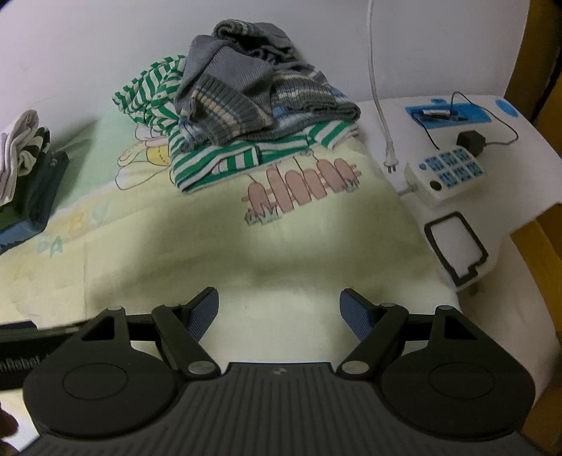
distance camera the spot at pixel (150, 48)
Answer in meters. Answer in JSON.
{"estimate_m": 0.347}
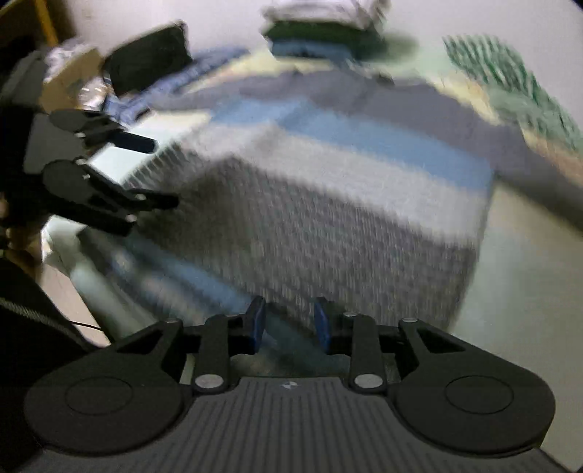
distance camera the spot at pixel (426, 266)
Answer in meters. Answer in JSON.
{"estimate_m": 0.172}
